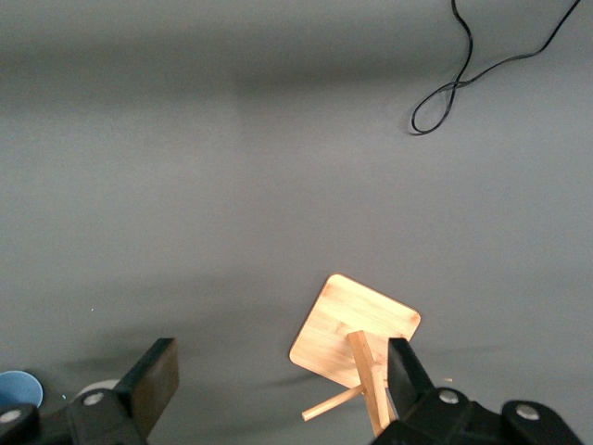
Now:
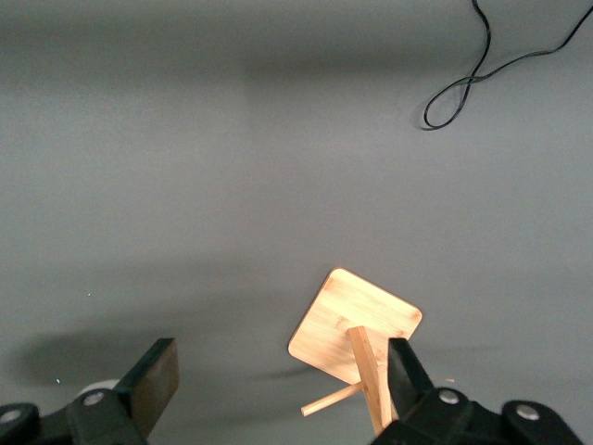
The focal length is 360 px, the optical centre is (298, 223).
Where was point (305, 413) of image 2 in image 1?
[305, 417]
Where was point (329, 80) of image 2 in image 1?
[318, 91]
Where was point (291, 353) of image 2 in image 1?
[292, 360]
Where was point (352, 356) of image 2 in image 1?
[352, 361]
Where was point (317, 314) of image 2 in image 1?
[316, 320]
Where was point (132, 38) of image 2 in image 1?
[127, 59]
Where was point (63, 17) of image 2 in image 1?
[61, 42]
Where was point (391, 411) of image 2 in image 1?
[389, 412]
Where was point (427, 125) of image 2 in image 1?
[415, 130]
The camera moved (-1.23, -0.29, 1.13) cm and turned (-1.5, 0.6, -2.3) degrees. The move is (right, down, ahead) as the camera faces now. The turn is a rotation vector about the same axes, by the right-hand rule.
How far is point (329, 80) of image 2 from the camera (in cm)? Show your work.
In image 1: (318, 91)
Lens distortion: small
Without the rotation = (318, 91) rotated by (1.5, -0.6, 2.3) degrees = (320, 81)
Parallax in x = 320 - 329 = -9 px, too small to triangulate
Estimated depth: about 52.0 cm
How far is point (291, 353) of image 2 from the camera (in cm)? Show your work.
In image 1: (292, 360)
Lens distortion: small
Without the rotation = (292, 360) rotated by (1.5, -0.6, 2.3) degrees = (283, 349)
Parallax in x = 283 - 291 = -8 px, too small to triangulate
Estimated depth: about 57.4 cm
